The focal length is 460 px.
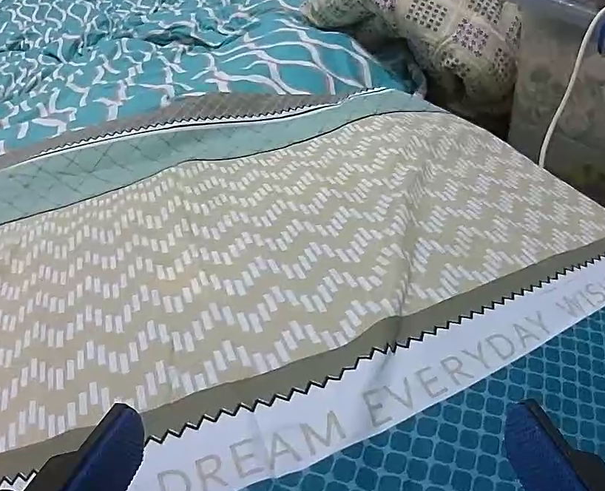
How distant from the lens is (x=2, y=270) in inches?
12.34

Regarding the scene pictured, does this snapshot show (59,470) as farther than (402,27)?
No

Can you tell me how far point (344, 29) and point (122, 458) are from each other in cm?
86.5

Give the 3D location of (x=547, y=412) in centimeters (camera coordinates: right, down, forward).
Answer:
(13.2, 8.8, 20.6)

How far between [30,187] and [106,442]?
0.42 meters

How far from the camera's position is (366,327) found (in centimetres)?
25.5

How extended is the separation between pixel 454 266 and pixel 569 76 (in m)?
0.41

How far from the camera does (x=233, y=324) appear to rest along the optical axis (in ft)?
0.87

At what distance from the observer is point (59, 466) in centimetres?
7.5

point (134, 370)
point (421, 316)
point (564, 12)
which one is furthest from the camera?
point (564, 12)

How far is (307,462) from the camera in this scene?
19.2cm

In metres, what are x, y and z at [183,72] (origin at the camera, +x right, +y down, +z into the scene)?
(-0.219, -0.321, 0.774)

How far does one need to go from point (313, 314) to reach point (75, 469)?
0.667 ft

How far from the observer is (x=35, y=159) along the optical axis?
431mm

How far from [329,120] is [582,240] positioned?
306 millimetres

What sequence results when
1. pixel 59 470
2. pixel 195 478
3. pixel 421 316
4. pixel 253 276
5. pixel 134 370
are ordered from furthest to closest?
pixel 253 276, pixel 421 316, pixel 134 370, pixel 195 478, pixel 59 470

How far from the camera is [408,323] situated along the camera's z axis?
0.26 metres

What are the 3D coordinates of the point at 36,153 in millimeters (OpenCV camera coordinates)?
(-302, -110, 446)

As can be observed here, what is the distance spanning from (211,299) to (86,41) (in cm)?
116.1

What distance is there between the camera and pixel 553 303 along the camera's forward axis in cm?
27.2

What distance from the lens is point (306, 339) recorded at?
25.6 centimetres

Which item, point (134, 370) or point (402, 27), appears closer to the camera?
point (134, 370)
